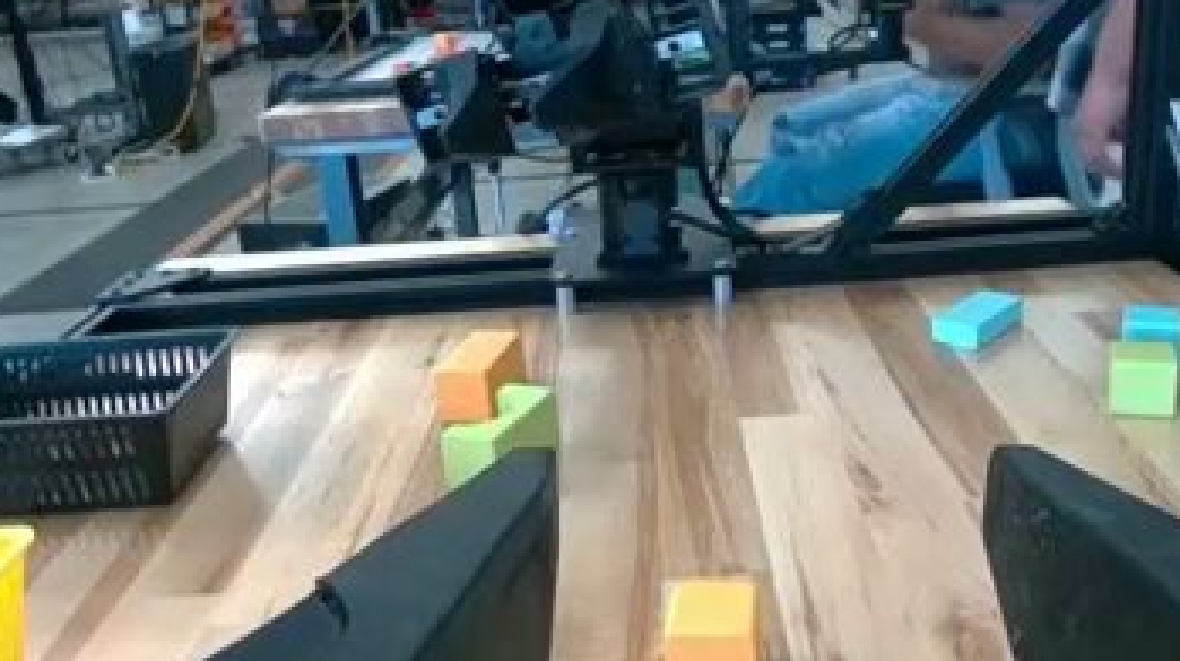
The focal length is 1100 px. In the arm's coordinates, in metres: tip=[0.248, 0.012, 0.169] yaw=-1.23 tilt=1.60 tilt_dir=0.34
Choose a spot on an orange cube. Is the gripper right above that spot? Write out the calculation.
Orange cube: pixel (710, 642)
Where the gripper would land: below the picture
Error right in the picture ≈ -0.013 m
Error up in the picture ≈ 0.207 m
Picture right, in the arm's axes = (cos(yaw), sin(yaw)) = (cos(-1.23), sin(-1.23)) = (0.334, -0.942)
Picture up, in the arm's axes = (-sin(yaw), cos(yaw)) = (0.942, 0.334)
Move = error right × picture right + error up × picture up = -0.013 × (0.334, -0.942) + 0.207 × (0.942, 0.334) = (0.191, 0.081) m
Goal = tip + move = (0.248, 0.012) + (0.191, 0.081) = (0.439, 0.093) m
Distance to move = √(0.191² + 0.081²) = 0.207 m
Lined up (within 0.02 m)? 0.207 ≥ 0.02, so no
